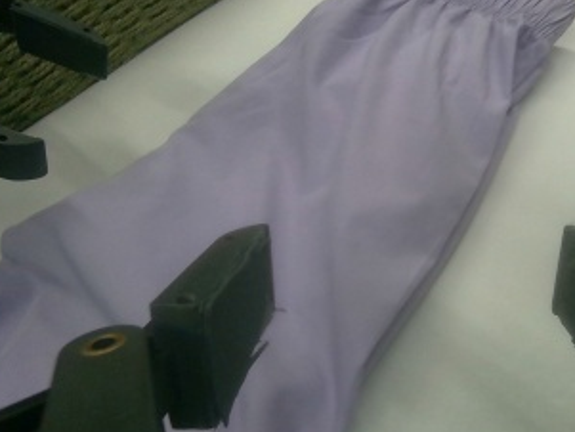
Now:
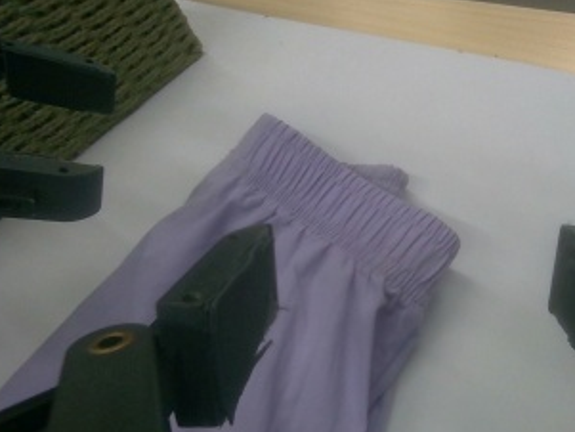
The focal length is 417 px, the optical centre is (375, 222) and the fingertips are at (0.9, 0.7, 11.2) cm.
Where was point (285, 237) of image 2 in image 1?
[429, 11]
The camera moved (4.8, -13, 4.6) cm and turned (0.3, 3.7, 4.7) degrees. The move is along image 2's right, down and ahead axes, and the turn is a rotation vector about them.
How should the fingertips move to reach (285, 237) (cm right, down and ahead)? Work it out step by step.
In image 1: (429, 11)
Lens distortion: small
With the camera's turn undone = (429, 11) rotated by (-0.3, -3.7, -4.7) degrees = (385, 12)
Parallax in y = 12 - 237 = -225 px
Pixels from centre = 12 - 222 = -210 px
Depth = (focal length * move down - pixels from centre * move ahead) / parallax = (417 * (-13) - (-210) * 4.6) / (-225) = (-5421 - (-966)) / (-225) = -4455 / (-225) = 19.8 cm
Right of the camera = (x - centre x) * depth / focal length = (285 - 375) * 19.8 / 417 = -4.3 cm
Down from the camera = (y - centre y) * depth / focal length = (237 - 222) * 19.8 / 417 = 0.7 cm
Offset = (right, down, depth) - fingertips = (-4.3, 0.7, 19.8) - (0.9, 0.7, 11.2) = (-5.2, 0.0, 8.6) cm
Would the fingertips close on that exact spot? no
